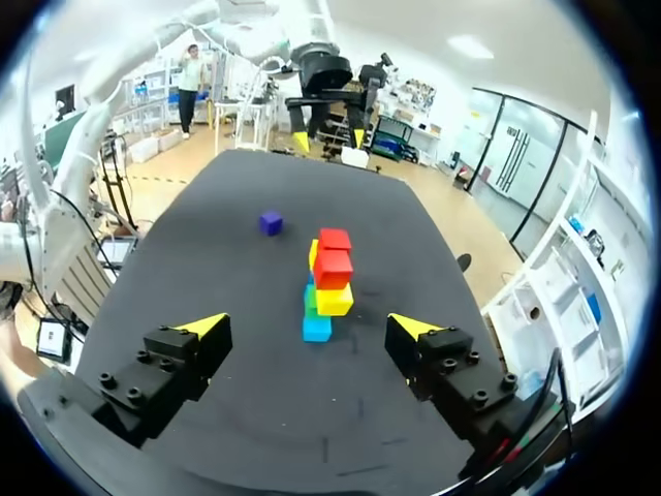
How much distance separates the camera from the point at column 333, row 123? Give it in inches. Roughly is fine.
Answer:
about 126 inches
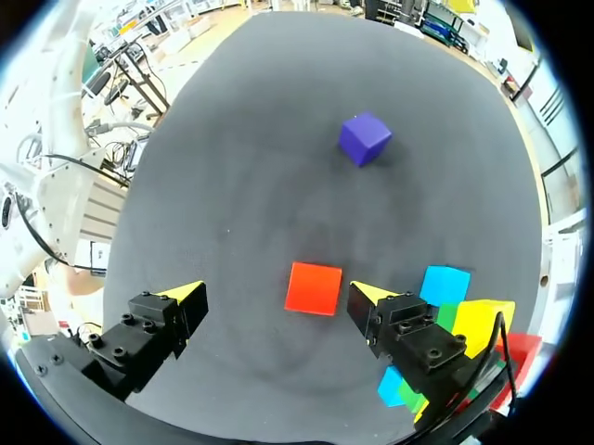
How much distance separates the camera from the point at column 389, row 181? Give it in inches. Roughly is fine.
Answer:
about 6 inches
